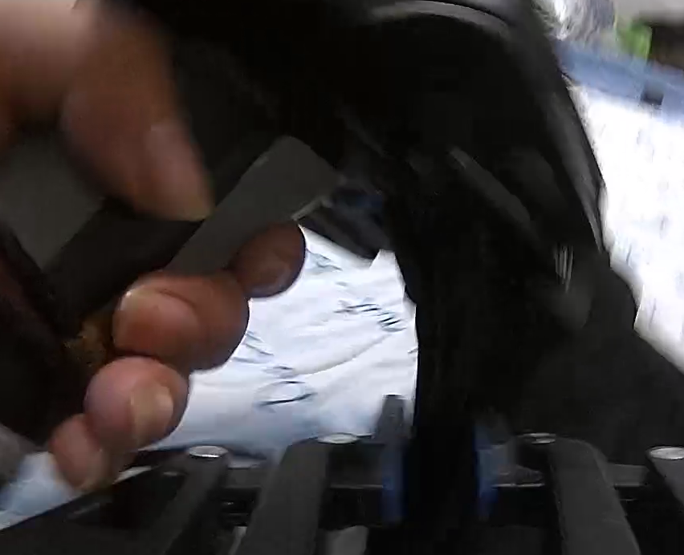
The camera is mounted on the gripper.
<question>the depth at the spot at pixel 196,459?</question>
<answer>~91 mm</answer>
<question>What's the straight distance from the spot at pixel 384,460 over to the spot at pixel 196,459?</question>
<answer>~31 mm</answer>
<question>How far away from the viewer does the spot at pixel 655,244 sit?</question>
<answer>~432 mm</answer>
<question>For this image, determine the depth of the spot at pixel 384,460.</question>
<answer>~95 mm</answer>
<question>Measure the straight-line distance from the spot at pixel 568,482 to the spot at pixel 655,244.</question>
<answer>~422 mm</answer>
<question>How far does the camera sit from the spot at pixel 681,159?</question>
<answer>~644 mm</answer>
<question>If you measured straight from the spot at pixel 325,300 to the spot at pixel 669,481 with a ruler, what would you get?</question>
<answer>~281 mm</answer>
